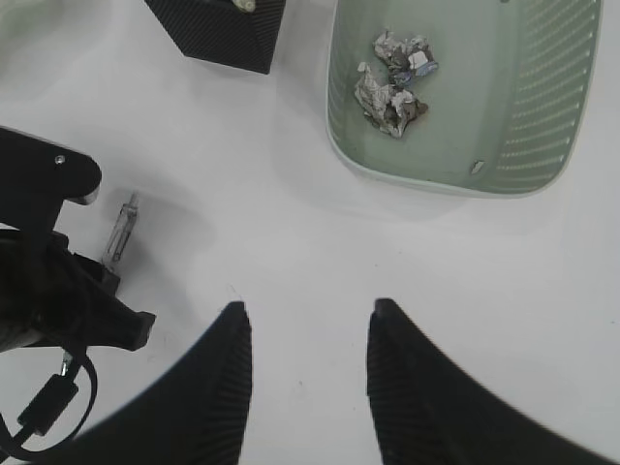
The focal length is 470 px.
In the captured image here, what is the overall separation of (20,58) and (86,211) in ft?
0.455

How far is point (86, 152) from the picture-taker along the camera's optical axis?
15.10 inches

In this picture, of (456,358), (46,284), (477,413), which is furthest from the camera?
(456,358)

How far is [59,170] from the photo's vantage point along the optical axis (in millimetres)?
237

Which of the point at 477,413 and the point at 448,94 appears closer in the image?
the point at 477,413

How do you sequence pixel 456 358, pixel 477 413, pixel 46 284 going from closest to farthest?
pixel 477 413, pixel 46 284, pixel 456 358

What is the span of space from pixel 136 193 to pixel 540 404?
1.149 ft

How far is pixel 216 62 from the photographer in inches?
15.20

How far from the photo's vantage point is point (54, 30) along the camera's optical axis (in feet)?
1.287

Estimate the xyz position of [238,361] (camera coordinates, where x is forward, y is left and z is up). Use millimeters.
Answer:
(99, 15, -31)

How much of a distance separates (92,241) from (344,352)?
0.708 feet

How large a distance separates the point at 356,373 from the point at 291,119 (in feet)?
0.672

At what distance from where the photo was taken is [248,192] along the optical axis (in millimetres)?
378

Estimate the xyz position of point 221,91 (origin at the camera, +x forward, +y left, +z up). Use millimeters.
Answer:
(385, 73, 99)

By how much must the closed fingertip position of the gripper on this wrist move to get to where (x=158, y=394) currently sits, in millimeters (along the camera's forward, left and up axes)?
(-44, 24, -4)

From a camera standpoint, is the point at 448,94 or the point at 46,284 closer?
the point at 46,284

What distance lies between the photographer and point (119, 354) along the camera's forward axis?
37.1 centimetres

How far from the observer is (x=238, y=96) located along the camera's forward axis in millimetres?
384

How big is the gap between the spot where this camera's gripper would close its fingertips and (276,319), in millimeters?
256

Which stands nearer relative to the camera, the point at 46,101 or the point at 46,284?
the point at 46,284

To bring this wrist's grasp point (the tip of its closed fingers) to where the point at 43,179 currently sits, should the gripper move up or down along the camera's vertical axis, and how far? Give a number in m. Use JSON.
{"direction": "up", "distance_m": 0.042}

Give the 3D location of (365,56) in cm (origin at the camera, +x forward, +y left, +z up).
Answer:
(37.7, -4.2, 12.4)

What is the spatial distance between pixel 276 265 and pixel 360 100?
143mm

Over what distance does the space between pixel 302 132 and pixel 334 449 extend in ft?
0.803

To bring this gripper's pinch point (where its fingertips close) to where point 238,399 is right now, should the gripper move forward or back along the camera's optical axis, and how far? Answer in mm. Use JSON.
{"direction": "back", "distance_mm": 20}

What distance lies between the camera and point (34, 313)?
239 millimetres

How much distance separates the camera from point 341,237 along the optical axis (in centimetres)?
37.3
